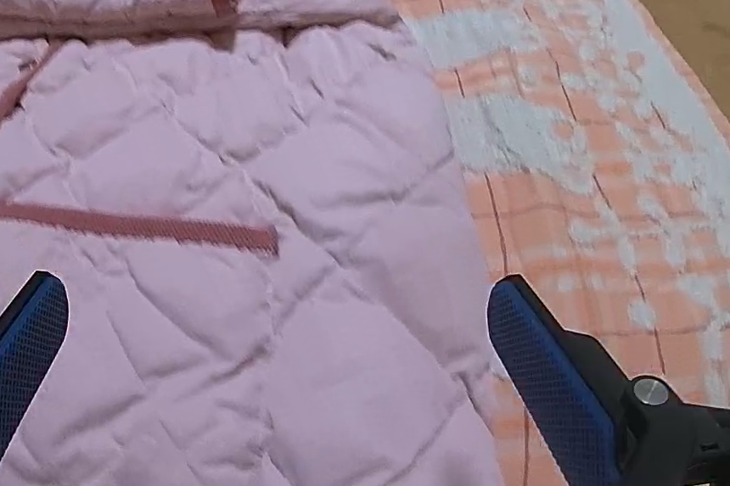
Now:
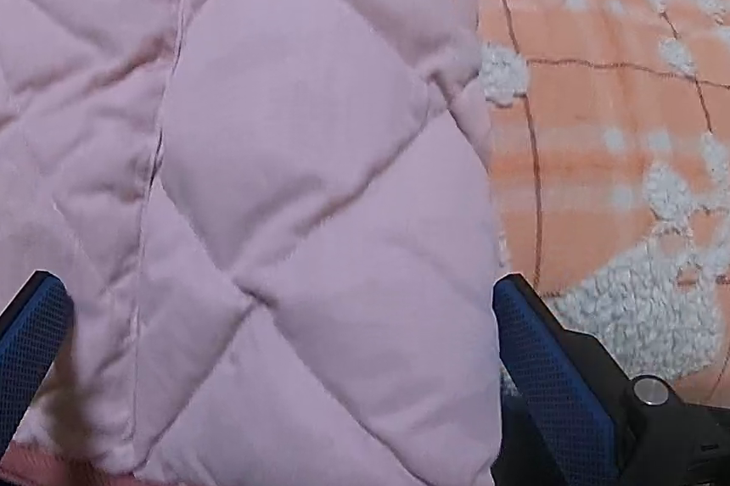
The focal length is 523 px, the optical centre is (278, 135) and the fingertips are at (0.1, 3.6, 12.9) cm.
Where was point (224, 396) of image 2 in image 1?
out of view
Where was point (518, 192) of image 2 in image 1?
[512, 442]
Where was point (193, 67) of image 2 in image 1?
[287, 369]
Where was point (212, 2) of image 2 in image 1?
[297, 314]
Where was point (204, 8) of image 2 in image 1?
[290, 318]
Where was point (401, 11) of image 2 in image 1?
[439, 329]
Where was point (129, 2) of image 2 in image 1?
[234, 315]
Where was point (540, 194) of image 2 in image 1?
[528, 442]
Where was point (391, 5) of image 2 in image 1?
[433, 325]
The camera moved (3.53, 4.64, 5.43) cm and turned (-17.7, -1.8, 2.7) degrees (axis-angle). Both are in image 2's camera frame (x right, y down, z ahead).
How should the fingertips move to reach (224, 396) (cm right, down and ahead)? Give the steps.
In image 1: out of view, so can't triangulate
Estimated depth ≈ 10.1 cm
Right of the camera ≈ -1.2 cm
Down from the camera ≈ 5.6 cm
Offset = (right, down, depth) − fingertips = (-1.2, 5.6, 10.1) − (0.1, 3.6, 12.9) = (-1.3, 2.0, -2.8) cm
Is that point where the fingertips would close? maybe
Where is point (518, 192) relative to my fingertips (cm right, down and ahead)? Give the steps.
In image 1: (512, 442)
Lens distortion: too large to triangulate
Estimated depth ≈ 14.0 cm
Right of the camera ≈ 7.0 cm
Down from the camera ≈ 1.6 cm
Offset = (right, down, depth) − fingertips = (7.0, 1.6, 14.0) − (0.1, 3.6, 12.9) = (6.9, -2.0, 1.1) cm
Is that point where the fingertips would close? no
